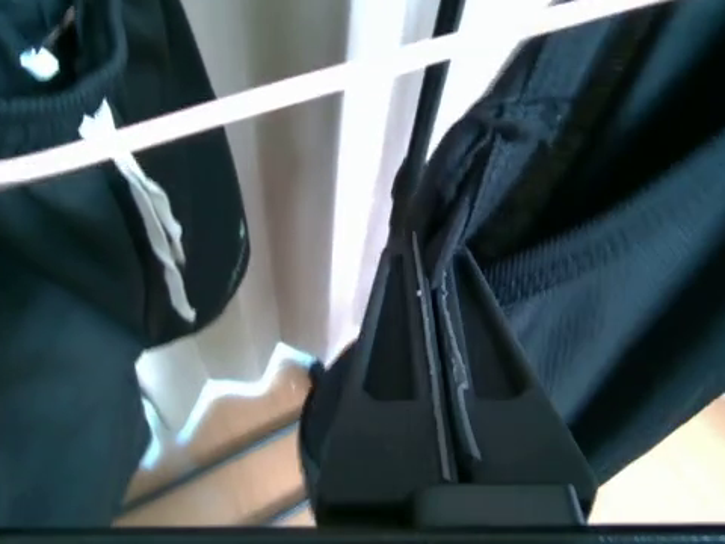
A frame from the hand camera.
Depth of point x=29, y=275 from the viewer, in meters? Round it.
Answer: The camera sees point x=29, y=275 at a depth of 0.28 m.
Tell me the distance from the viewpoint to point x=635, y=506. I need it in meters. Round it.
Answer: Point x=635, y=506 is at a depth of 1.12 m.
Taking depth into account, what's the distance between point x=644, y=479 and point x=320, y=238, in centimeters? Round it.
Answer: Point x=320, y=238 lies at a distance from point x=644, y=479 of about 101 cm.
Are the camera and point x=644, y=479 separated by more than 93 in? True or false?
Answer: False.
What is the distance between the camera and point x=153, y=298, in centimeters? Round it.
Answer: Point x=153, y=298 has a depth from the camera of 36 cm.
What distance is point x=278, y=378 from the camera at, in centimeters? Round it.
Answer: The distance from the camera to point x=278, y=378 is 124 cm.
